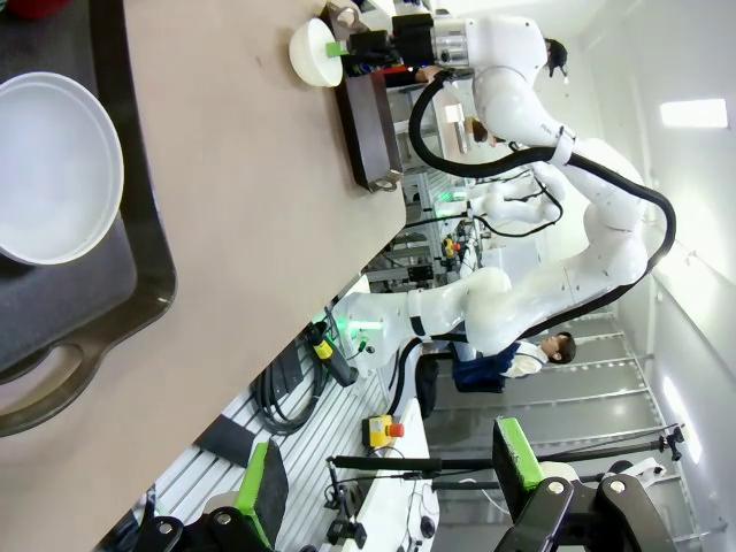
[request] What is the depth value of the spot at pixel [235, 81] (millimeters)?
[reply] 456 millimeters.
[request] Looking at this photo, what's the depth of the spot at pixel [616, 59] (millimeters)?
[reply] 3152 millimeters.
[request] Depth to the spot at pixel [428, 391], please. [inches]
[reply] 100 inches.
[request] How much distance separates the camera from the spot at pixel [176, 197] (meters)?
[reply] 0.37 meters.
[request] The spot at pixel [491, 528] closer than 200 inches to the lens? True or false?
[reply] True.
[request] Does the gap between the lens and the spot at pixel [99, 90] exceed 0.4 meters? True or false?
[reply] False.
